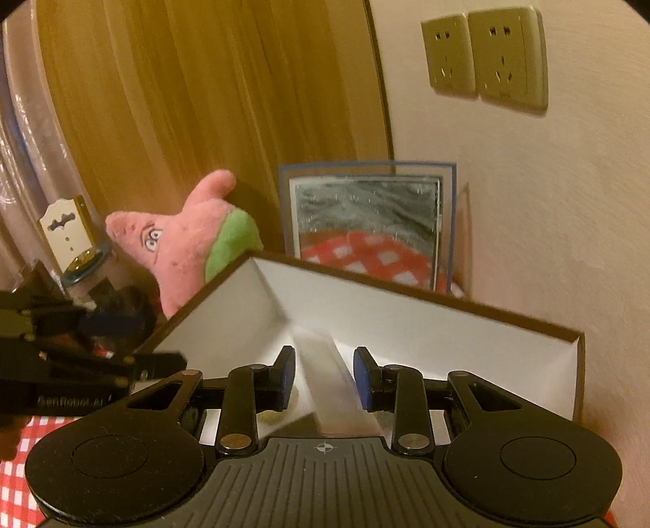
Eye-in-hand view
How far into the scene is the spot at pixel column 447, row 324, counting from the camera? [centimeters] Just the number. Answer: 23.3
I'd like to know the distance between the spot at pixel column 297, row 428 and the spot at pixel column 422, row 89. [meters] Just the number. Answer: 0.409
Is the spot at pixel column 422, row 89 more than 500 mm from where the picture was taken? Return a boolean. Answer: False
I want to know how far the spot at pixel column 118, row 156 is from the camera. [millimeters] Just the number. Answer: 352
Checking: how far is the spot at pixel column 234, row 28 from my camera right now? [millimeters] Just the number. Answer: 294
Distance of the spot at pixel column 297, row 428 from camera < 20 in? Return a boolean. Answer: True
